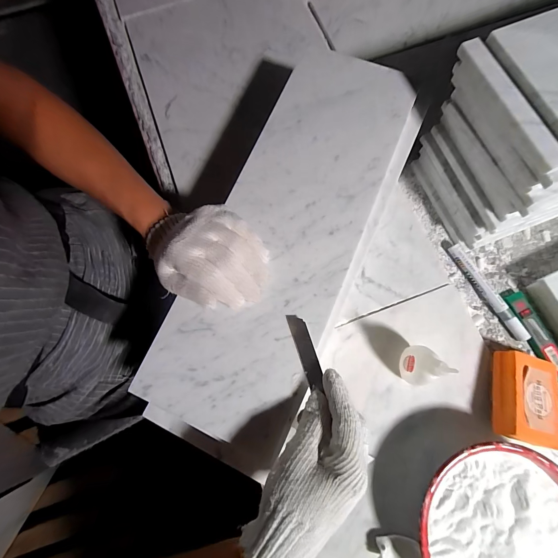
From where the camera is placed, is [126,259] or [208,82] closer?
[126,259]

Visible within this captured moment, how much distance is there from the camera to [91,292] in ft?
1.10

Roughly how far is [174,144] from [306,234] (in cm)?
28.2

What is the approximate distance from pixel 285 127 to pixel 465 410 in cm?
40.2

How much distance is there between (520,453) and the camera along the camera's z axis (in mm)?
291

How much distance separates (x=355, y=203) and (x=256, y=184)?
0.11 meters

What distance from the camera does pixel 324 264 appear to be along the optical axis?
29.6 cm

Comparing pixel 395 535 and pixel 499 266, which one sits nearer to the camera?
pixel 395 535

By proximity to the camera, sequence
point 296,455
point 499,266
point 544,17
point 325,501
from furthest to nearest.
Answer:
point 499,266 > point 544,17 > point 296,455 > point 325,501

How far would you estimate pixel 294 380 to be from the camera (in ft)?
0.89

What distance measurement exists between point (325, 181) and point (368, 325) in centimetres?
18.7

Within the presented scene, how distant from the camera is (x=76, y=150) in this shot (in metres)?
0.30

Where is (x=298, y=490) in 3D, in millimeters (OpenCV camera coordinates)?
(14, 154, 206)

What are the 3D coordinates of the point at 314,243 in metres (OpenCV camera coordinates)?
(0.038, -0.038, 0.302)

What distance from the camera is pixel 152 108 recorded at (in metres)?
0.46

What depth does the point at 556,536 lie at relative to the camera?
0.28m

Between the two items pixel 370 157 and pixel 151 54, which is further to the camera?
pixel 151 54

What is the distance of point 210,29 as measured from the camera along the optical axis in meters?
0.49

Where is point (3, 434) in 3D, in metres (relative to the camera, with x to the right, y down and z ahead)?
(-0.916, 0.515, 0.940)

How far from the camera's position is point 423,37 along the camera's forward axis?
1.551ft

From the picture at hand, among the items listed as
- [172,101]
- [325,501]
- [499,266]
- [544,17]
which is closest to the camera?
[325,501]

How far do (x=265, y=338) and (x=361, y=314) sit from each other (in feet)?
0.49

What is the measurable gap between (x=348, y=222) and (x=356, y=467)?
0.729 ft
